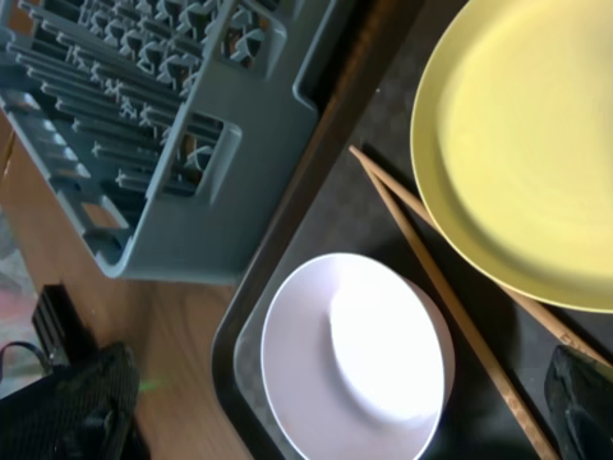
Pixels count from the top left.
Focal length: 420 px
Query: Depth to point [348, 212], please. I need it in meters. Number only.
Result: 0.285
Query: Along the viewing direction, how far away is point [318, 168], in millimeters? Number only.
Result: 304
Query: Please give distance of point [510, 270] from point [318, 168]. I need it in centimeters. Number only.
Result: 15.3
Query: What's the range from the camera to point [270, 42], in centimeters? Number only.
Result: 26.7
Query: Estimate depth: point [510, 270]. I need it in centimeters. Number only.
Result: 20.4
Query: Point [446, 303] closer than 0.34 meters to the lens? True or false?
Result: True.
